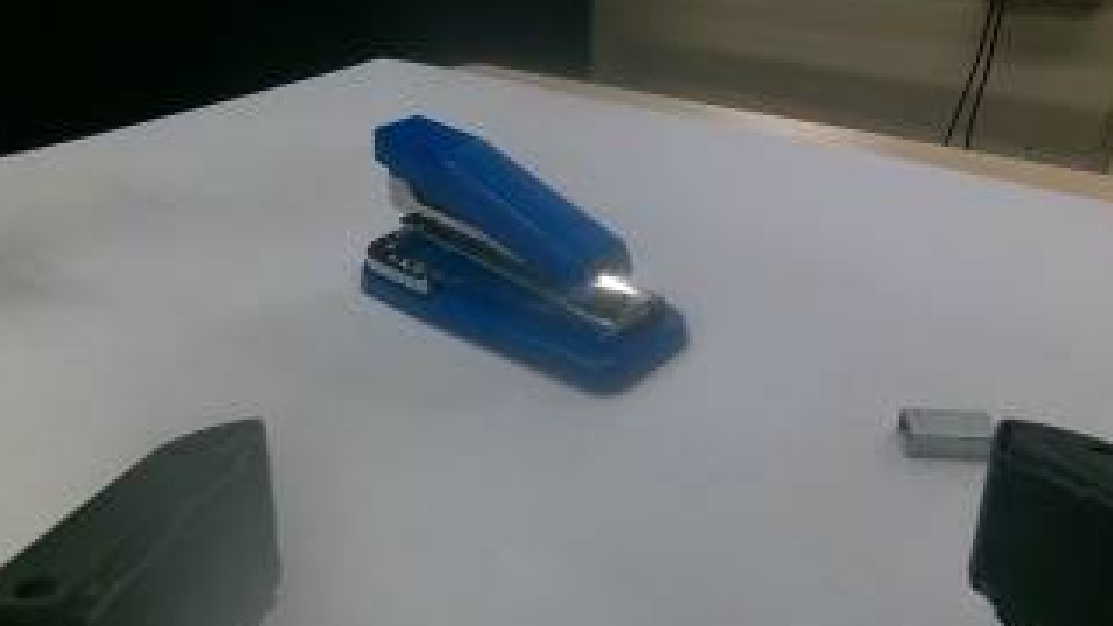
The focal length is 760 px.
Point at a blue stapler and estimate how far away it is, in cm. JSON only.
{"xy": [498, 264], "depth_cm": 27.0}
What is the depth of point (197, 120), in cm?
52.7
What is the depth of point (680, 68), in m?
1.498
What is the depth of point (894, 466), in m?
0.211
